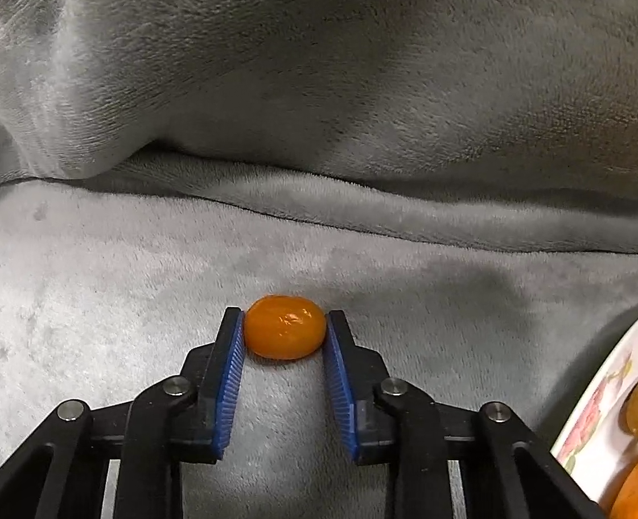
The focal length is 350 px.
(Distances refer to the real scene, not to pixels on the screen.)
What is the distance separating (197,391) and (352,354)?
4.2 centimetres

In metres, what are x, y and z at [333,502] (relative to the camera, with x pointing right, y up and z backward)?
(0.007, -0.080, -0.095)

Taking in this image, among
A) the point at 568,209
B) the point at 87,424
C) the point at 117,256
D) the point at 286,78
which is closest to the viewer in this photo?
the point at 87,424

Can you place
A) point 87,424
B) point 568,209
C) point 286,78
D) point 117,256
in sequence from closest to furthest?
point 87,424, point 286,78, point 568,209, point 117,256

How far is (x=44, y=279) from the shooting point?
5.43 inches

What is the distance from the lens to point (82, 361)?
0.12 meters

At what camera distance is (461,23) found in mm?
64

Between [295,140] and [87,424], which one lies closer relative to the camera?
[87,424]

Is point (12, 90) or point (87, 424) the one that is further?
point (12, 90)

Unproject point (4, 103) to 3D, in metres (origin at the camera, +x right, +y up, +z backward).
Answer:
(-0.147, 0.071, -0.102)

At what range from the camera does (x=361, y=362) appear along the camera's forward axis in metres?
0.09

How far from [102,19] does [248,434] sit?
0.13 m

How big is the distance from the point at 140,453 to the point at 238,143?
0.363 feet

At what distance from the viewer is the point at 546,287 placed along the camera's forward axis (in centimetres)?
11.3

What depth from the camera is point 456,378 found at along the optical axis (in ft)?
0.35

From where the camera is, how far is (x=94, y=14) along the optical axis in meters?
0.05

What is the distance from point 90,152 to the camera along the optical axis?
113 mm

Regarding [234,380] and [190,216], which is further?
[190,216]

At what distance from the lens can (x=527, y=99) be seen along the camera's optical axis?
0.246ft

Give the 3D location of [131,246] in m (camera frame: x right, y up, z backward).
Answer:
(-0.082, 0.005, -0.138)

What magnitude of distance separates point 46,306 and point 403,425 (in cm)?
16.3

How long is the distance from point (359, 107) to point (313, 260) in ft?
0.18

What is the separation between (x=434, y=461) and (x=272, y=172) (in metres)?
0.12
